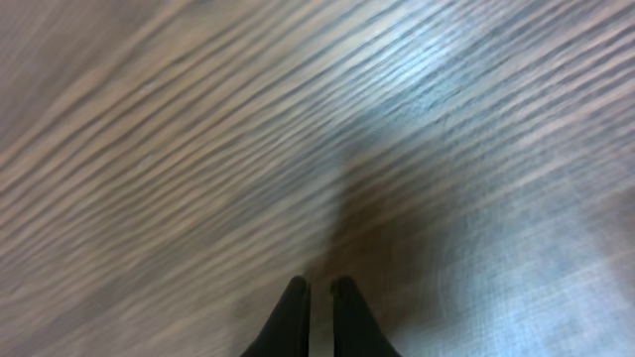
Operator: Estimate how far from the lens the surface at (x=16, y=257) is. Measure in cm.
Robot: 14.2 centimeters
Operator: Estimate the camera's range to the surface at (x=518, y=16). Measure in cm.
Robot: 8.9 centimeters
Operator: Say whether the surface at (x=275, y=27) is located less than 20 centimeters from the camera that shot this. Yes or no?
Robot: Yes
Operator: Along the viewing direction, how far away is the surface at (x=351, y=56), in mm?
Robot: 101 millimeters
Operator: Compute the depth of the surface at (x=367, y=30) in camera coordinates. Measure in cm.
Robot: 9.9 centimeters
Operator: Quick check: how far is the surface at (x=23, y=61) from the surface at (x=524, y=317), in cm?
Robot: 20.9 centimeters
